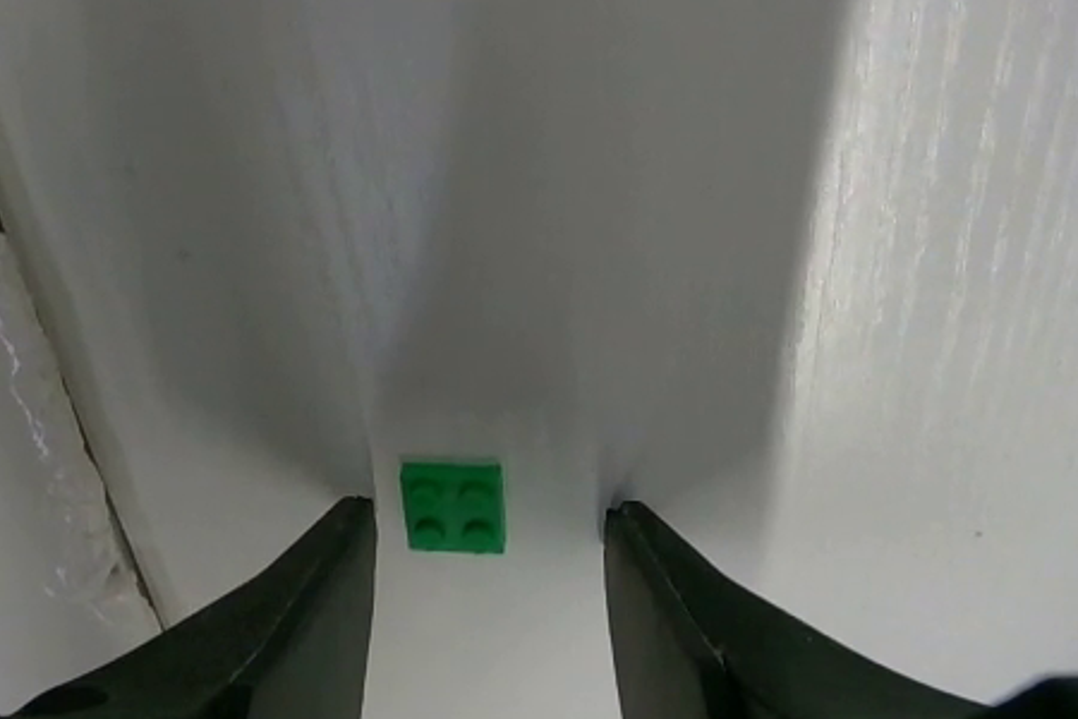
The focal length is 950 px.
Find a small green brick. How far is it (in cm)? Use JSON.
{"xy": [453, 499], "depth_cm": 14.6}
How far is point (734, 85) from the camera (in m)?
0.109
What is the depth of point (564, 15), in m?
0.107
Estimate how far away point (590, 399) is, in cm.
13.4
